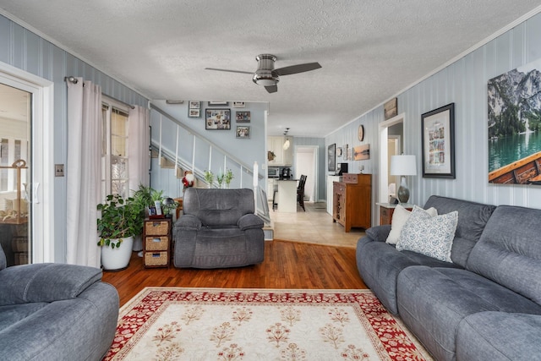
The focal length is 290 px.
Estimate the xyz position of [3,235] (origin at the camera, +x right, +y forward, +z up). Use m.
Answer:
(-2.24, 2.46, -0.46)

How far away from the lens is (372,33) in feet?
8.71

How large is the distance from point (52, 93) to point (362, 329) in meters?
3.45

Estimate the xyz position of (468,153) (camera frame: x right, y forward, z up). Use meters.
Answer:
(2.04, 3.01, 0.28)

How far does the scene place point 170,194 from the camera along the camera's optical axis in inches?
206

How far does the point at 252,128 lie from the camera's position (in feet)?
17.9

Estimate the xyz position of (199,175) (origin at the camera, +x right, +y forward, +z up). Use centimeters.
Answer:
(-128, 531, 9)

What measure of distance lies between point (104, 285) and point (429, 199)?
10.6 ft

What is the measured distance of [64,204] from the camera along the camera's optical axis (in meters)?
2.97

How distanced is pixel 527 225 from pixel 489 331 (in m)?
1.04

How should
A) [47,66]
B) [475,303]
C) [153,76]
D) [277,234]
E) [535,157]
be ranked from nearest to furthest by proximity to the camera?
[475,303], [535,157], [47,66], [153,76], [277,234]

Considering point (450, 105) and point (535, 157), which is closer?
point (535, 157)

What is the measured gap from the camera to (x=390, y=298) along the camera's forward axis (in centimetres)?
227

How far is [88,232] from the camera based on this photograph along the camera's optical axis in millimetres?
3189

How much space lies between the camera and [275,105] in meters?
5.61

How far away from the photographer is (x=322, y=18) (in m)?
2.40

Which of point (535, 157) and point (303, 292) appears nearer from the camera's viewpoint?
point (535, 157)

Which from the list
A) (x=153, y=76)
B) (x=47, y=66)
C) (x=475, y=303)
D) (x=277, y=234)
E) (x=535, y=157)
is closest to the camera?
(x=475, y=303)

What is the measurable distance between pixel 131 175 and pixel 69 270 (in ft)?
9.64

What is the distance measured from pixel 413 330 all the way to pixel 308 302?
2.95ft

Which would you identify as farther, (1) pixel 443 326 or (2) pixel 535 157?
(2) pixel 535 157

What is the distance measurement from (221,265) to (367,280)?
1618 mm

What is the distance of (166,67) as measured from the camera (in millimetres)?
3553
